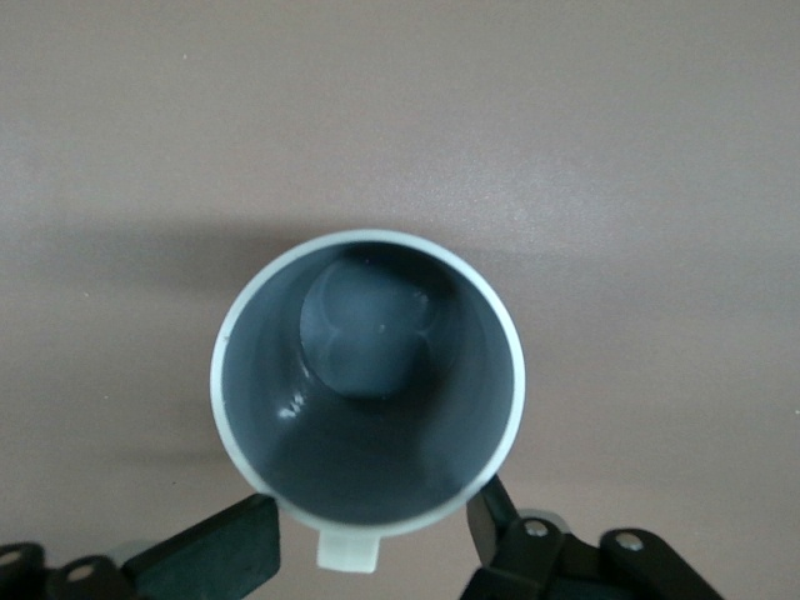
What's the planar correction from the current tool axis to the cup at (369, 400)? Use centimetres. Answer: 0.3 cm left; 1.2 cm up
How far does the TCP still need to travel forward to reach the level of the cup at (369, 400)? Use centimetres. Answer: About 4.6 cm
